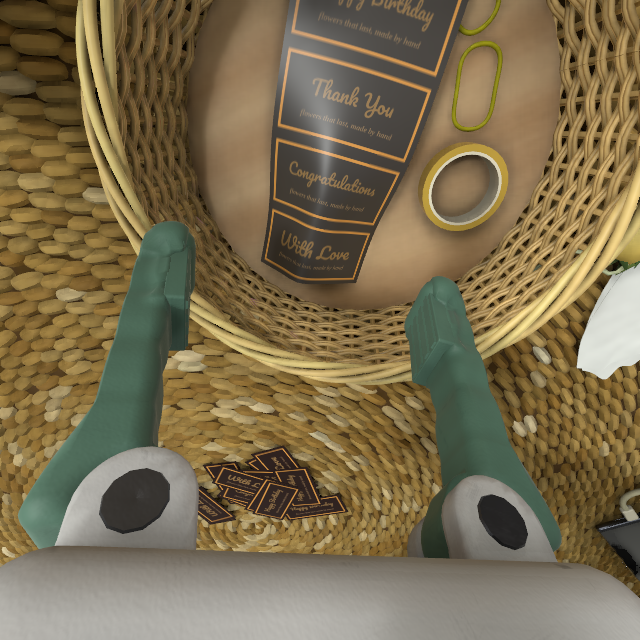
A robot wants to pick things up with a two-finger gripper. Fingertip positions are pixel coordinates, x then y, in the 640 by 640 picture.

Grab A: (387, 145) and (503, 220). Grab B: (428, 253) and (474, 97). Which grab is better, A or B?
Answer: B

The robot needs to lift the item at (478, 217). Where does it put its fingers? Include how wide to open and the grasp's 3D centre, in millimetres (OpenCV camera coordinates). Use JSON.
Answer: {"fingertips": [[419, 235], [506, 127]], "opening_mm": 65, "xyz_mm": [76, -73, 182]}

